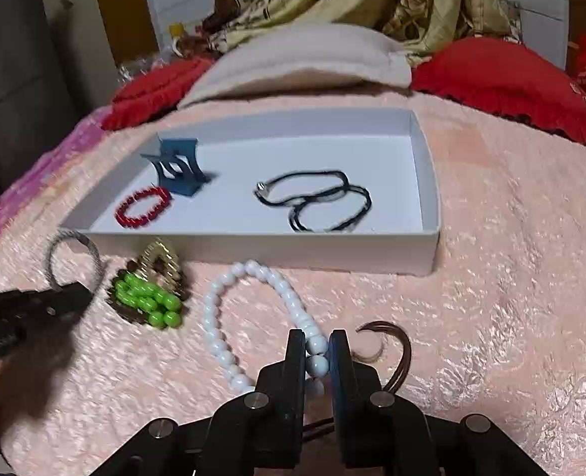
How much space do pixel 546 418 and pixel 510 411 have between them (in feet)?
0.073

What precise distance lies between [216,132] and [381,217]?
0.830ft

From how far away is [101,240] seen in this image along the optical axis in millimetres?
230

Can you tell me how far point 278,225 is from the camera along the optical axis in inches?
9.01

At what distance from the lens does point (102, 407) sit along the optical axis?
0.452ft

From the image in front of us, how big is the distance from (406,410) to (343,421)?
0.017m

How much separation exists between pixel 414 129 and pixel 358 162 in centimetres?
7.4

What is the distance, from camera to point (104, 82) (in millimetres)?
1396

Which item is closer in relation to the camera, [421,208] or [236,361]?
[236,361]

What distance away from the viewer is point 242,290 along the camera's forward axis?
0.622 feet

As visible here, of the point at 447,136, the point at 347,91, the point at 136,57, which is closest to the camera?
the point at 447,136

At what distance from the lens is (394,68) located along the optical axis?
392 millimetres

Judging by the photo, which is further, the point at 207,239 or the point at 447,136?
the point at 447,136

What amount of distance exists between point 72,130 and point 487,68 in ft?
5.919

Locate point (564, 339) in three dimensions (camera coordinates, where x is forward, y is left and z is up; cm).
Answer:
(11.5, -15.1, -5.4)

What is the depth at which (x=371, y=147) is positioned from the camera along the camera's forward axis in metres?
0.304

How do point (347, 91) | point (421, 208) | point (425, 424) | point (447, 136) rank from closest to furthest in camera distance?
point (425, 424), point (421, 208), point (447, 136), point (347, 91)

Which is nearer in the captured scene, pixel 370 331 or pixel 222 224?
pixel 370 331

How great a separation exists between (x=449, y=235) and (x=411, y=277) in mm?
49

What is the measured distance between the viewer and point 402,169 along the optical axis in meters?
0.265

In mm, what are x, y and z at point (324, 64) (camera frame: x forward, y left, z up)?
(427, -45, 271)

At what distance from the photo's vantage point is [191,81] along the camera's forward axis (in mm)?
567

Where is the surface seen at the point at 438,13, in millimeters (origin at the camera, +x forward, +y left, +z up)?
(711, -442, 727)
